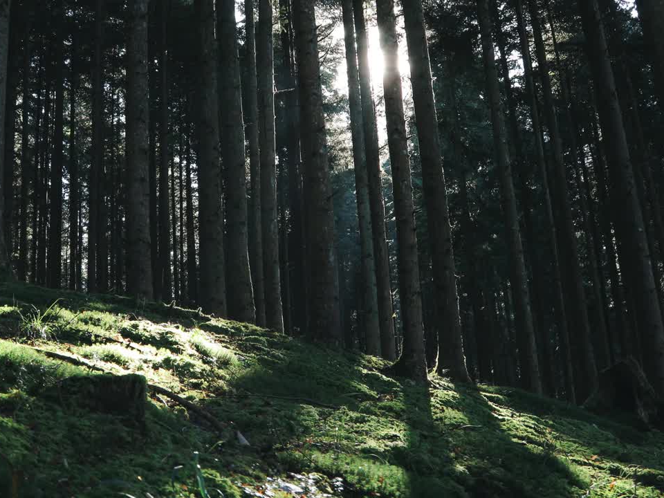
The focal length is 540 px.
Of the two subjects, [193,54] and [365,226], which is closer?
[365,226]

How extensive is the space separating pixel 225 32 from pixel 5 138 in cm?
952

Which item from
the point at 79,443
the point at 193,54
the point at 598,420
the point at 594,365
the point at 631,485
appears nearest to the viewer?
the point at 79,443

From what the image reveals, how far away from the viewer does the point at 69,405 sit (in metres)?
2.85

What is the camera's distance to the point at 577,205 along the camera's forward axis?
26.0 meters

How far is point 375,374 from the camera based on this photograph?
821 cm

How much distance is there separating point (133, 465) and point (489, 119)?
83.7 ft

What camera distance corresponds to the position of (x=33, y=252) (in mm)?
25162

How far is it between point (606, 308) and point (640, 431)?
12634mm

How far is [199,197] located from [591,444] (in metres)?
8.41

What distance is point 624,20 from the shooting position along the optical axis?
871 inches

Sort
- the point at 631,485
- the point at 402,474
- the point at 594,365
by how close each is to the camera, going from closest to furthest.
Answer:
the point at 402,474
the point at 631,485
the point at 594,365

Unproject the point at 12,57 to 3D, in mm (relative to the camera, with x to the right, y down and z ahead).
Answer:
(-11816, -7099, 18901)

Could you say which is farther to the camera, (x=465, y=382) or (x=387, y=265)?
(x=387, y=265)

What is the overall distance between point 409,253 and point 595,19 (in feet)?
24.4

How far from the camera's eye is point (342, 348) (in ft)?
33.5

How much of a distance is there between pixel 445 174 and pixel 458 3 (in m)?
7.98

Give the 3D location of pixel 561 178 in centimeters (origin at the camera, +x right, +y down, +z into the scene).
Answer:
(671, -208, 1630)

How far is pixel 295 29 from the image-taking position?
1023 centimetres

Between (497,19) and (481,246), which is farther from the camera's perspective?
(481,246)

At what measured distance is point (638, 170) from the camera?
19.9 meters

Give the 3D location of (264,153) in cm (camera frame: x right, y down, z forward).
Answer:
(-196, -277, 1537)

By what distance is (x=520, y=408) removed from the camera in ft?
30.8
